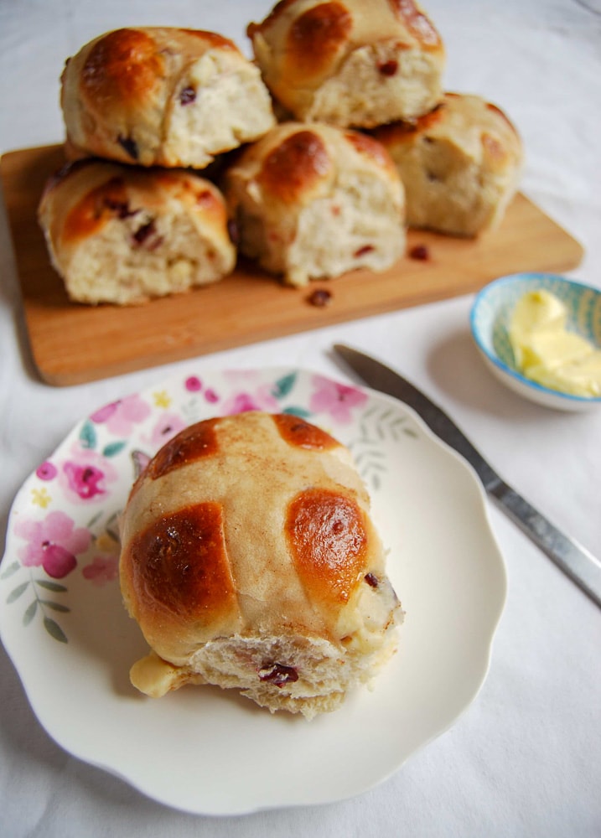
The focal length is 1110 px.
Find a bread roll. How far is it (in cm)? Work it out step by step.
Position in the image: (256, 566)
Opposite edges: (195, 425), (318, 711)
Apparent size = sqrt((318 - 195)**2 + (711 - 425)**2) = 311 px
Actual size ~ 9.5 cm
Distance = focal length * actual size / apparent size = 1110 * 9.5 / 311 = 33.9 cm
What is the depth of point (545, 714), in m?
0.362
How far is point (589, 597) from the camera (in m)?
0.394
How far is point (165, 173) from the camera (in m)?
0.487
